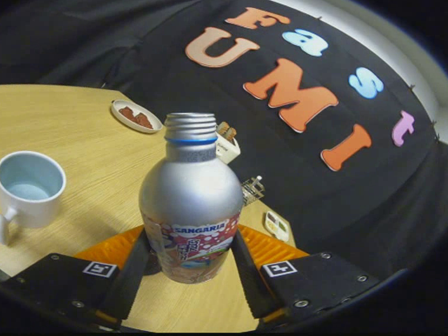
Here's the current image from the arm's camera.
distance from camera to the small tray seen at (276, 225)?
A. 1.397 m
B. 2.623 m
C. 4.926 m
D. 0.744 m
D.
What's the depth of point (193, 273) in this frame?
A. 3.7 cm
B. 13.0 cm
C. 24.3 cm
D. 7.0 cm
B.
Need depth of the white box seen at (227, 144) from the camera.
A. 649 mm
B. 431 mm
A.
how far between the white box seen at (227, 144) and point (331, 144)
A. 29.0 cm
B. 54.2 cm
B.
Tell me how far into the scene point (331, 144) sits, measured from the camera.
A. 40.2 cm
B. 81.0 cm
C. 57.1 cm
B.
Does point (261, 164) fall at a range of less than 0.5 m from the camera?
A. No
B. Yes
A.
